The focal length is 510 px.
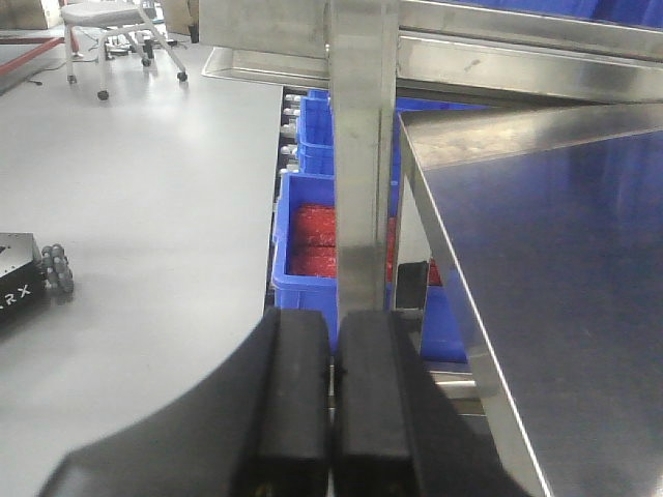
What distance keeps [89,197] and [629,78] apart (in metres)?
1.896

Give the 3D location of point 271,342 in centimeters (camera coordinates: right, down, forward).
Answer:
(-0.9, 2.3, 10.0)

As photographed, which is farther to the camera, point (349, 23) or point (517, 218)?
point (349, 23)

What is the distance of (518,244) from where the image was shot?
34.4 cm

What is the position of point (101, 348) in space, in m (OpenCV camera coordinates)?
(-0.563, 0.322, 1.348)

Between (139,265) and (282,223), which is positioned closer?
(282,223)

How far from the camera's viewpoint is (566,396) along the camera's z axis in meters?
0.238

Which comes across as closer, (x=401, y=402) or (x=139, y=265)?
(x=401, y=402)

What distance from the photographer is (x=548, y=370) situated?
0.827ft

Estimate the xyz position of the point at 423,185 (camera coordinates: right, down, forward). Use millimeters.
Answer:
(88, -33, 424)

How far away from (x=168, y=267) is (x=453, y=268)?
4.681ft

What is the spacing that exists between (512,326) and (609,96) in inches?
15.76

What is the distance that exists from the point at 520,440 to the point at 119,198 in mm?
1986

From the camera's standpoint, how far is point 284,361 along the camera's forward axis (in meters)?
0.095

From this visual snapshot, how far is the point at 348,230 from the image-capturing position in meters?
0.578

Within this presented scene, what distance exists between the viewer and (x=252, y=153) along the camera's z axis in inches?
92.80

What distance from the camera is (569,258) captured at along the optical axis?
331 mm

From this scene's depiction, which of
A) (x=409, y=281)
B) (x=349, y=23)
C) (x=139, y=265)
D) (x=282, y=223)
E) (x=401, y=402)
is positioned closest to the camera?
(x=401, y=402)

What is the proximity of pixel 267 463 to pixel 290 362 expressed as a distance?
0.95 inches

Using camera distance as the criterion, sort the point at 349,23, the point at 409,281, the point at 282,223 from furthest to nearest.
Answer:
the point at 282,223
the point at 409,281
the point at 349,23

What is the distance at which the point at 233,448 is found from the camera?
66 millimetres

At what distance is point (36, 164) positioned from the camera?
224.1cm

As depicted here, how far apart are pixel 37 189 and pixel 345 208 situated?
187.7cm
